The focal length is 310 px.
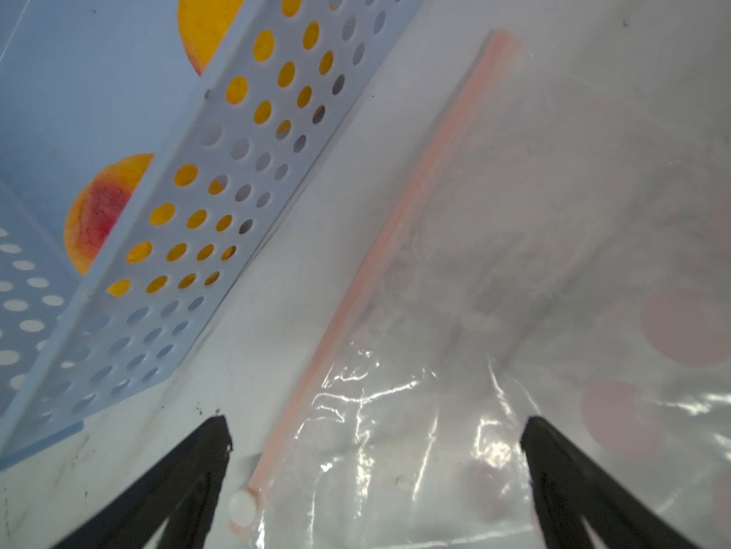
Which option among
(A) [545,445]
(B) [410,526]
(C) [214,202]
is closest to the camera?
(A) [545,445]

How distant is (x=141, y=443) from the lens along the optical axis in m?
0.190

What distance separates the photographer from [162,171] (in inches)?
3.39

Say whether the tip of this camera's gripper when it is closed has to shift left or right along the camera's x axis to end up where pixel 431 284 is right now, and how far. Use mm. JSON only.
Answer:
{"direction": "right", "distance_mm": 28}

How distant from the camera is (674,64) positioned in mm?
118

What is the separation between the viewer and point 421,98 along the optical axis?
0.468ft

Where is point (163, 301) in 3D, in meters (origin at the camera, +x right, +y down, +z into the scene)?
(-0.083, 0.010, 0.130)

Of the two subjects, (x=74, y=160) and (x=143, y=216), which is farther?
(x=74, y=160)

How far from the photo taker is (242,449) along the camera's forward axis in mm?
173

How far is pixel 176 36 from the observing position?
174 millimetres

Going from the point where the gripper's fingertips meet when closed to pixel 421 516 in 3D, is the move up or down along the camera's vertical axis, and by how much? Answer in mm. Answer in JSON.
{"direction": "down", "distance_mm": 60}

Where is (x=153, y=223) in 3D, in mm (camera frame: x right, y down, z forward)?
(-65, -15, 96)

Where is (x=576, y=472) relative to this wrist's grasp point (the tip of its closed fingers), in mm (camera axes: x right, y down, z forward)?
(47, -4, -24)

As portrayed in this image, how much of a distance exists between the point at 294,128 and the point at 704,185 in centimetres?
16.6

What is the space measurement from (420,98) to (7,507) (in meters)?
0.360

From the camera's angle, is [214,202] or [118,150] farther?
[118,150]

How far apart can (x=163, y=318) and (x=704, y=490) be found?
231mm

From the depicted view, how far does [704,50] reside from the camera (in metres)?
0.115

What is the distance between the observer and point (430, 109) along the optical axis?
142 millimetres

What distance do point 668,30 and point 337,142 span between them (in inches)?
5.71

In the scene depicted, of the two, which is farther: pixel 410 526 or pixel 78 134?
pixel 78 134

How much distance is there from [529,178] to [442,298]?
0.063m

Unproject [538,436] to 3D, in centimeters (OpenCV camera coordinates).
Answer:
(5.0, 4.3, 8.9)

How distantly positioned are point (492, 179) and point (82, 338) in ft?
0.537

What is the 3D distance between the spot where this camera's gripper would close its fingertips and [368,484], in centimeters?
7.7

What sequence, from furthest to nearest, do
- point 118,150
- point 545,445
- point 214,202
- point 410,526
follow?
point 118,150
point 410,526
point 214,202
point 545,445

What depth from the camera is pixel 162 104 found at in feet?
0.583
